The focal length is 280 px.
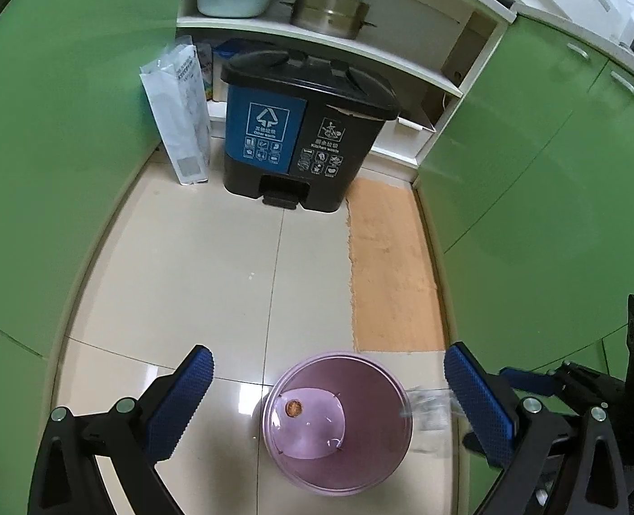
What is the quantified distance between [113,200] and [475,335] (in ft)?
3.157

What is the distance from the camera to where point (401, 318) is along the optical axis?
0.672m

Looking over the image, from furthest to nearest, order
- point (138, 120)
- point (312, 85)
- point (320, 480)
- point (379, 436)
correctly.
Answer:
point (138, 120), point (312, 85), point (379, 436), point (320, 480)

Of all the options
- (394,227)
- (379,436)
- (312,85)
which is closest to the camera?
(379,436)

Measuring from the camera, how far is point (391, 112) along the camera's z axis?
20.83 inches

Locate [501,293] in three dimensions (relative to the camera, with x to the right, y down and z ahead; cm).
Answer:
(39.6, 7.5, 49.9)

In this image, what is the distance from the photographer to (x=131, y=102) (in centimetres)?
49.8

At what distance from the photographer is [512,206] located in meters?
0.497

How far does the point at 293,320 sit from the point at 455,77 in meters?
0.960

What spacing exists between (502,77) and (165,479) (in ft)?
4.007

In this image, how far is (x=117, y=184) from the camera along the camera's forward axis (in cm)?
57.3

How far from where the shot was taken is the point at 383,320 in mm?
656

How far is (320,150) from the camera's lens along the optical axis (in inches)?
24.65

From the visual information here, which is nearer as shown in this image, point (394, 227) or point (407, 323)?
point (407, 323)

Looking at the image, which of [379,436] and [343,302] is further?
[343,302]

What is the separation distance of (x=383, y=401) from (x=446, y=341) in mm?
375

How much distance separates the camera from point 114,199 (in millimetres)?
580

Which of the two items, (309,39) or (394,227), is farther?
(394,227)

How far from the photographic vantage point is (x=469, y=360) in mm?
87

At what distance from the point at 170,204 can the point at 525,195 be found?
876 millimetres

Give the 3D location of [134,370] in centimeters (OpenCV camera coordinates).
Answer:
(-37.6, 22.3, 44.2)

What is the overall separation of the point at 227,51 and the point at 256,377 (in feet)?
3.086

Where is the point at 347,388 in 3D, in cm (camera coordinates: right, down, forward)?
(5.2, 23.0, 44.9)
